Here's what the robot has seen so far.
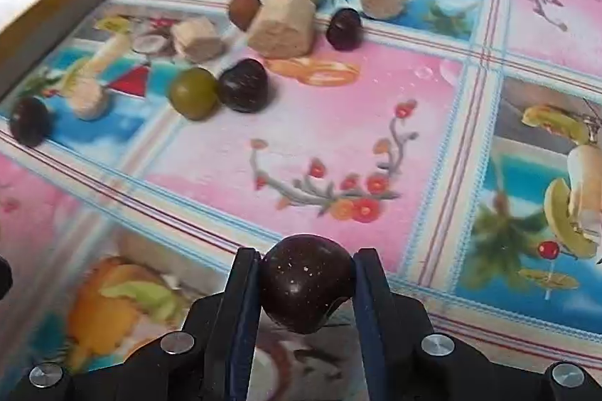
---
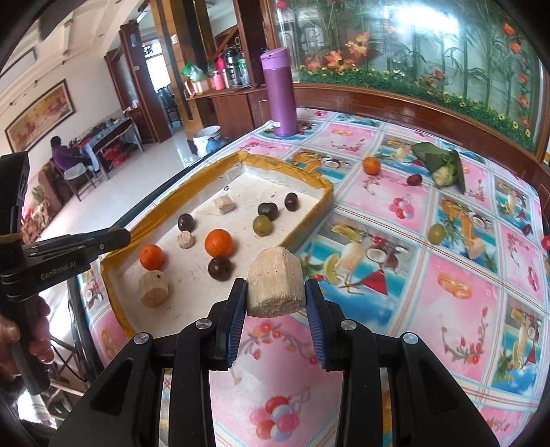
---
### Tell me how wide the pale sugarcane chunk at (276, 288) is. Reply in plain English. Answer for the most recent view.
Best guess: 32 mm.

